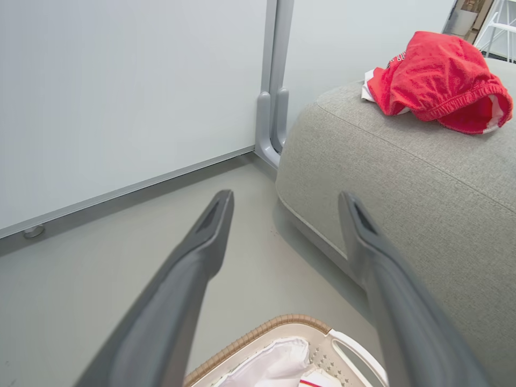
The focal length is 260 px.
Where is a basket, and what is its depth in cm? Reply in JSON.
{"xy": [289, 325], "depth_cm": 34.4}
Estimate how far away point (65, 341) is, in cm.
40.6
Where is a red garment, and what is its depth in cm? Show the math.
Pixel: (437, 81)
Endpoints: (387, 67), (509, 96)
Apparent size = √((509 - 387)² + (96 - 67)²) = 125 px
Physical size ≈ 17.4 cm
Distance from the camera = focal length · physical size / apparent size = 260 · 17.4 / 125 = 36.2 cm
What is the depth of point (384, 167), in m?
0.369
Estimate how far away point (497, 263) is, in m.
0.292
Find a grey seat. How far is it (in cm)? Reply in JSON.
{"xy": [494, 205], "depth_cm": 29.8}
